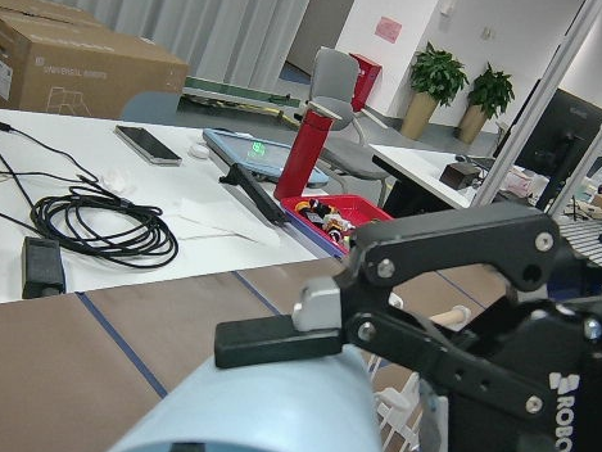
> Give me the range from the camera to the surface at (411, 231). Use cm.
The surface at (411, 231) sits 17.6 centimetres from the camera.
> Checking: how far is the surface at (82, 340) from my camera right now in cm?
From where the picture was taken, the surface at (82, 340) is about 62.8 centimetres away.
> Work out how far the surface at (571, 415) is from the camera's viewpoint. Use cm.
The surface at (571, 415) sits 18.6 centimetres from the camera.
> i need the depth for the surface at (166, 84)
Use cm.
The camera's distance to the surface at (166, 84) comes out to 329.5 centimetres.
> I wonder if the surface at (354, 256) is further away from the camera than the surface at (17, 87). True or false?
False.
